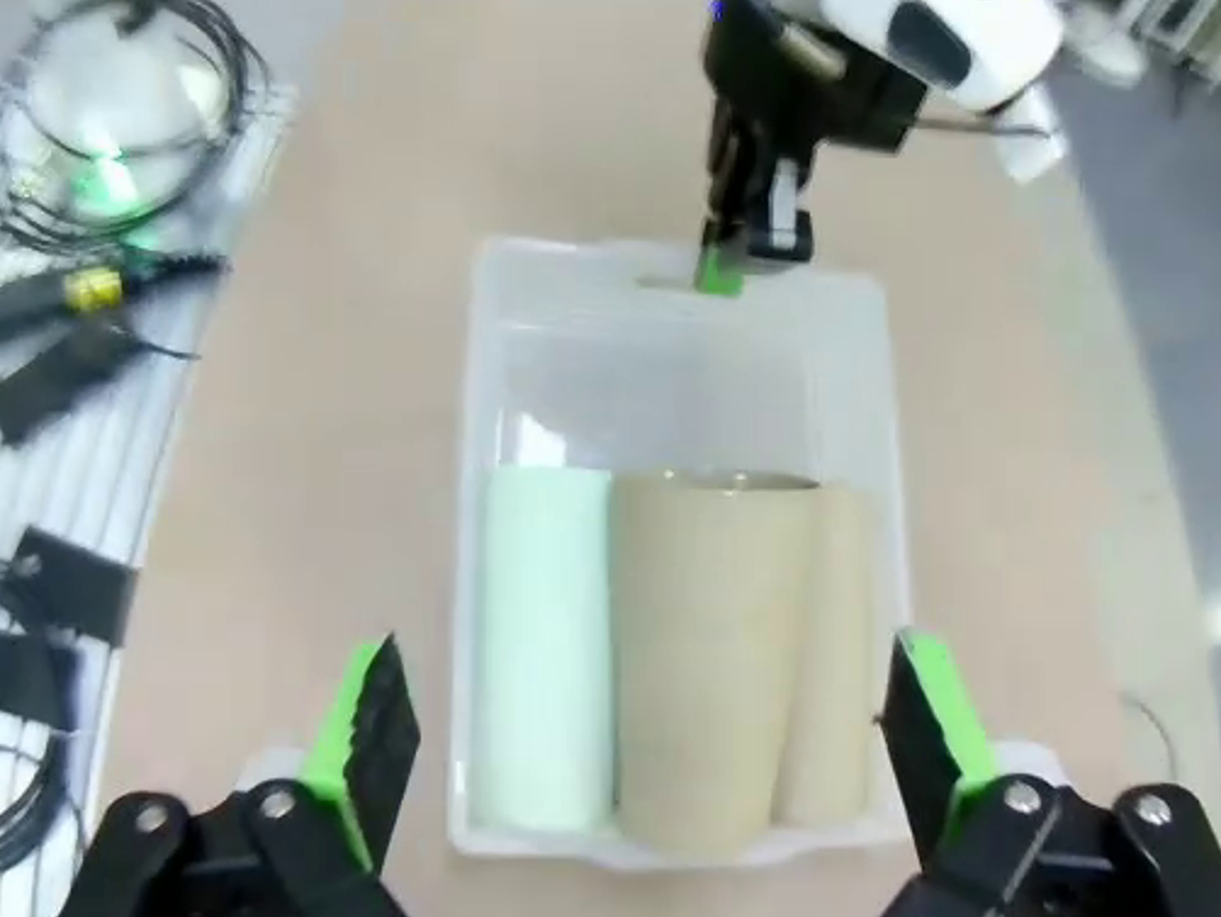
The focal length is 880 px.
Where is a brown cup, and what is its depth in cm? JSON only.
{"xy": [711, 553], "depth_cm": 31.8}
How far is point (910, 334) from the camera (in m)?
0.612
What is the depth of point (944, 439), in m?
0.572
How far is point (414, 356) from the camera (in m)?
0.522
